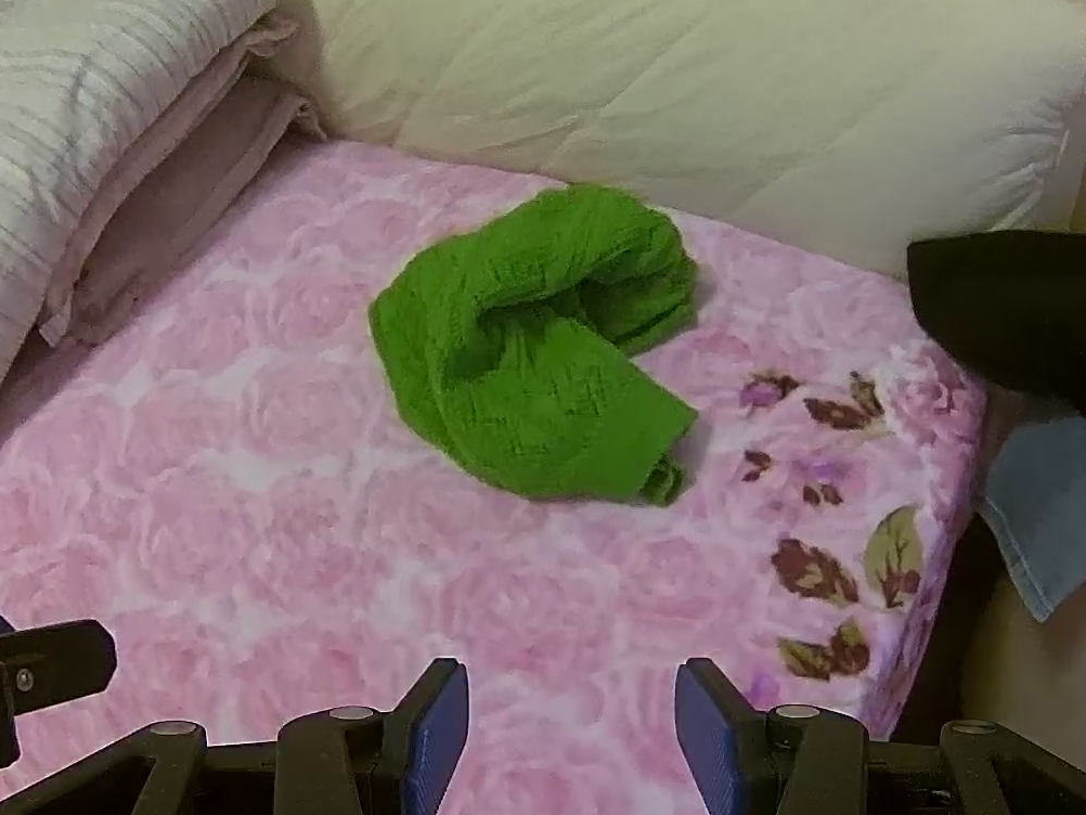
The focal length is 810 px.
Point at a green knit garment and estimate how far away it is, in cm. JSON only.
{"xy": [507, 335], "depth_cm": 60.1}
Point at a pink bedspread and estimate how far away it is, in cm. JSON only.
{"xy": [212, 481], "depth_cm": 64.4}
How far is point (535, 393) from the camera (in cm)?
59.0
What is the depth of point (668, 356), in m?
0.670
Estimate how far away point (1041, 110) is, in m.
0.562
